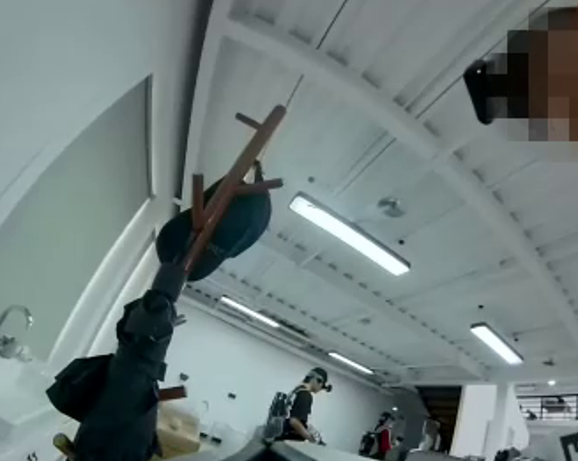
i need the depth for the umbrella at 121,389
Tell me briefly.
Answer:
The estimated depth of the umbrella at 121,389 from the camera is 22.7 cm.
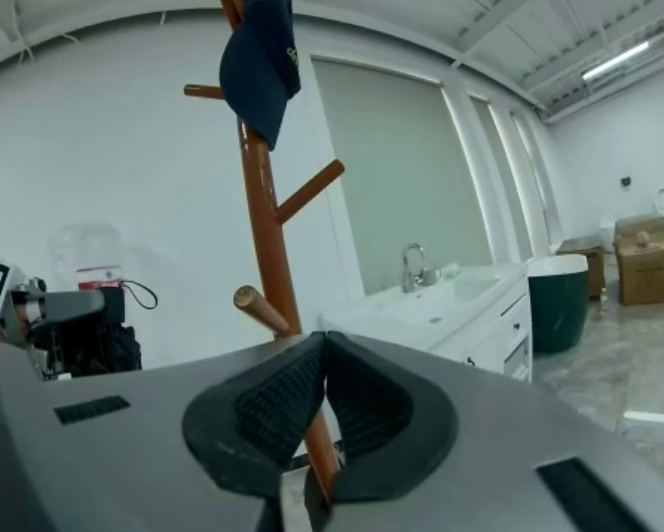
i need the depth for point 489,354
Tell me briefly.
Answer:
The estimated depth of point 489,354 from the camera is 86.1 cm.
